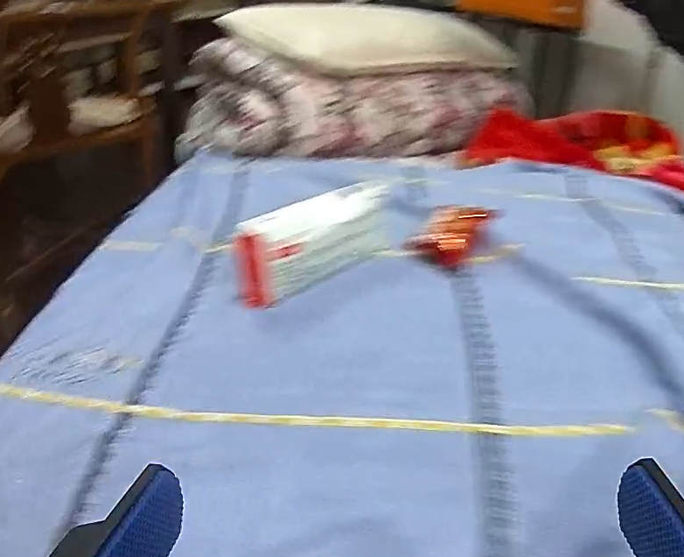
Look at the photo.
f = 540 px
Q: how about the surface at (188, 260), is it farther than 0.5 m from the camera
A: No
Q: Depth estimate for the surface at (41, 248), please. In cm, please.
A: It's roughly 127.6 cm from the lens.
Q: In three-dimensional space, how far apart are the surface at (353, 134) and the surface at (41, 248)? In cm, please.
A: Roughly 87.6 cm in a straight line.
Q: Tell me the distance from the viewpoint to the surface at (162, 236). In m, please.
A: It's 0.383 m away.
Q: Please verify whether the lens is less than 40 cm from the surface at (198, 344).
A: Yes
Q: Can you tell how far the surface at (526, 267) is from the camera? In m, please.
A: 0.347 m.
